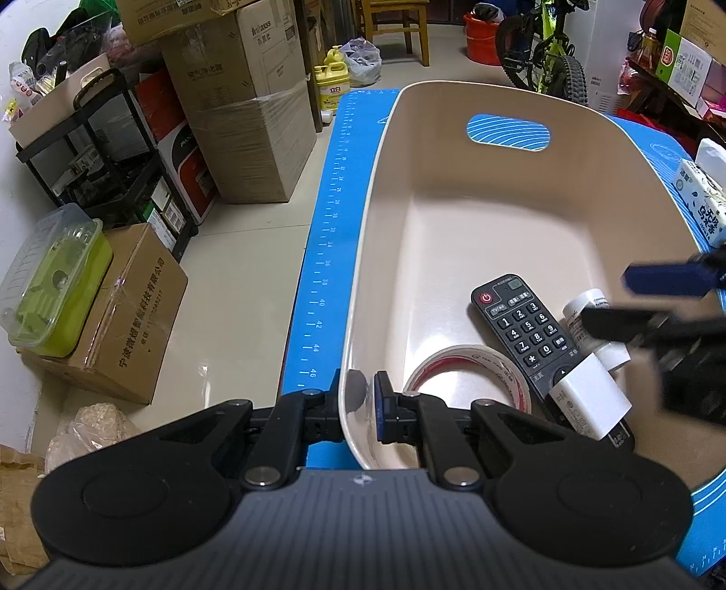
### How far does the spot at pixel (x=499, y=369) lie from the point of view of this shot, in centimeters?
21.0 centimeters

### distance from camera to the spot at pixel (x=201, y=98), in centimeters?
70.5 centimeters

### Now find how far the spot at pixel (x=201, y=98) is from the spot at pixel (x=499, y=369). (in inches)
36.0 inches

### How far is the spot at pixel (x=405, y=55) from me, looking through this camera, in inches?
68.3 inches

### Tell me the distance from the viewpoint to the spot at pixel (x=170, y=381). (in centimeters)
71.7 centimeters

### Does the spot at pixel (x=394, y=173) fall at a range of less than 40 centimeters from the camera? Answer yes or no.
Yes

